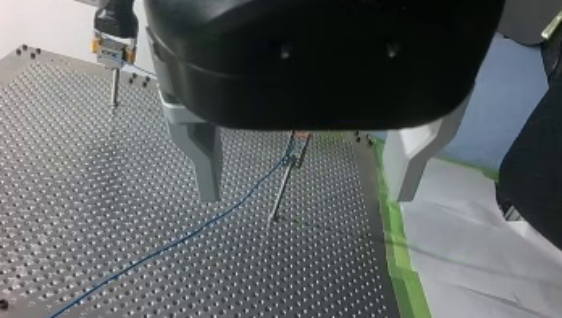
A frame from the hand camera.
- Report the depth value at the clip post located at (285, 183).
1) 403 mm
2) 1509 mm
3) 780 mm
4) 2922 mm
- 3) 780 mm
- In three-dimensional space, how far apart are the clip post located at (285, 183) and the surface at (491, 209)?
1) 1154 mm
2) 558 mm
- 2) 558 mm
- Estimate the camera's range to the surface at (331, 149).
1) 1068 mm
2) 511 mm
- 1) 1068 mm
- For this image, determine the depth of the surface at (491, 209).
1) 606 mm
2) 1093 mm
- 2) 1093 mm
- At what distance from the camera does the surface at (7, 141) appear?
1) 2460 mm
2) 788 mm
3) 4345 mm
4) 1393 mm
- 2) 788 mm
